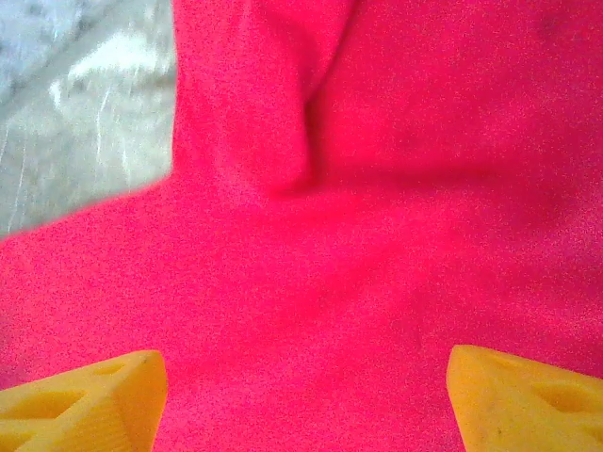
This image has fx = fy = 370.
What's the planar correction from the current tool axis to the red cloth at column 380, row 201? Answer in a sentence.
Aligning the claw with the red cloth at column 380, row 201 in the end effector's frame takes 2.9 centimeters to the right and 2.0 centimeters up.
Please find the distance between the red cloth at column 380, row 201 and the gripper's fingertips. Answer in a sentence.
The red cloth is located 7.1 centimeters from the end effector's fingertips.
